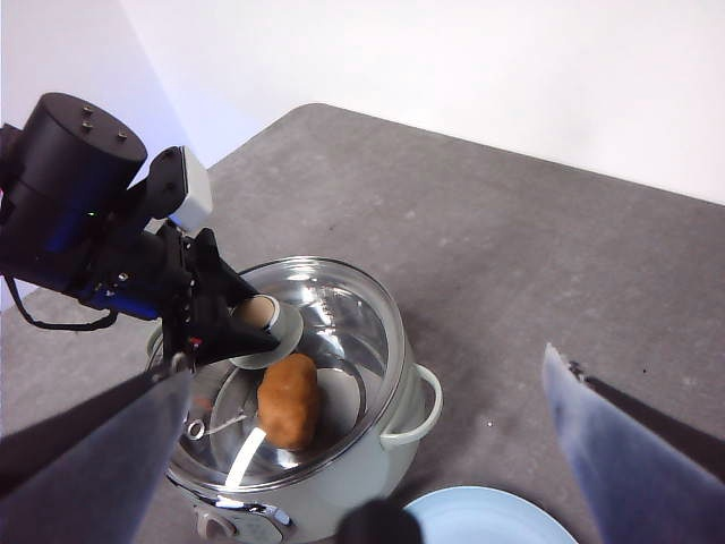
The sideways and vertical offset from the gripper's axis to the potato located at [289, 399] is 7.3 centimeters left and 20.2 centimeters down.
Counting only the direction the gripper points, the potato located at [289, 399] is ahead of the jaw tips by 27.2 centimeters.
